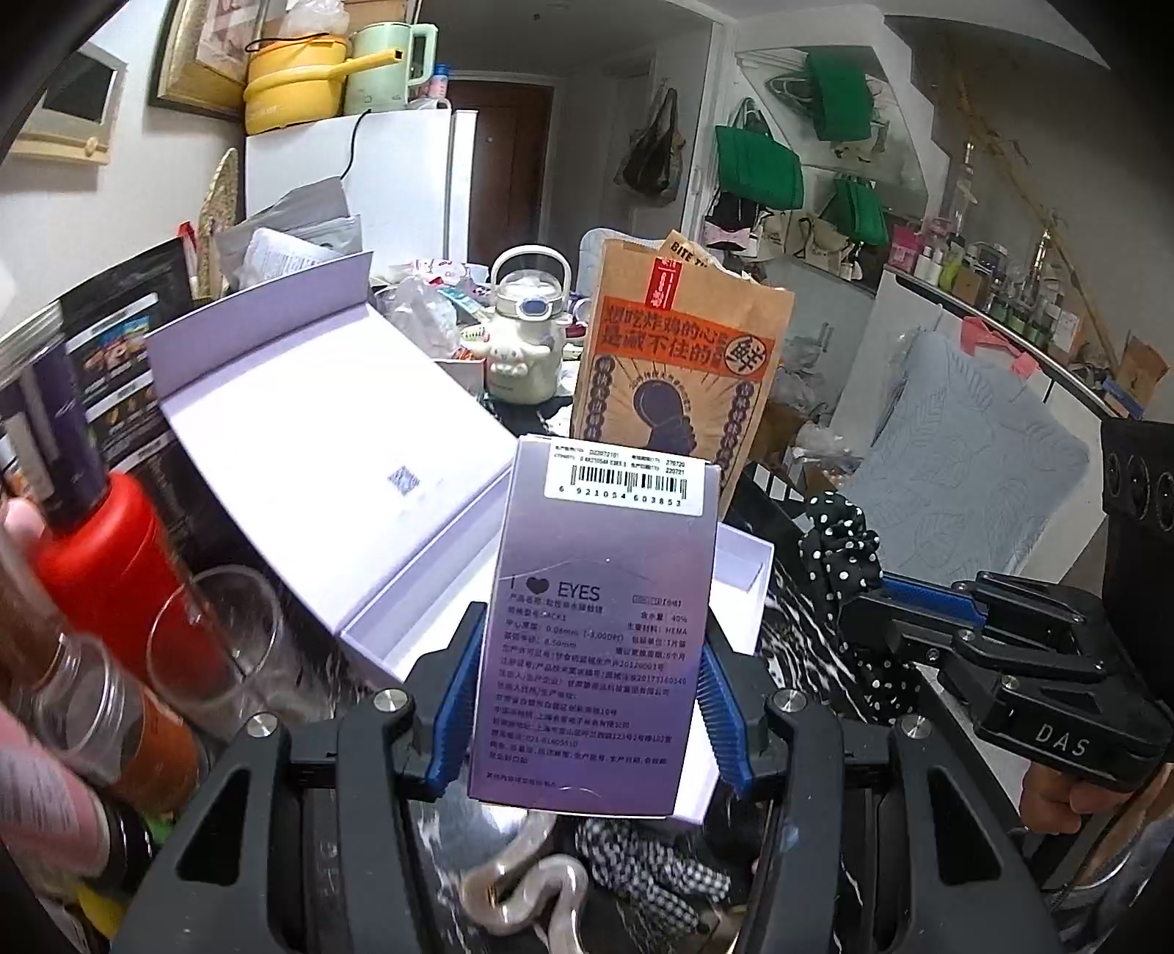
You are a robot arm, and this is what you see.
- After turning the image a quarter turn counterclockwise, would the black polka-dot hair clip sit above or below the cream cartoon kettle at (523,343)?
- above
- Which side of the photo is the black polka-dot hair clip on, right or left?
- right
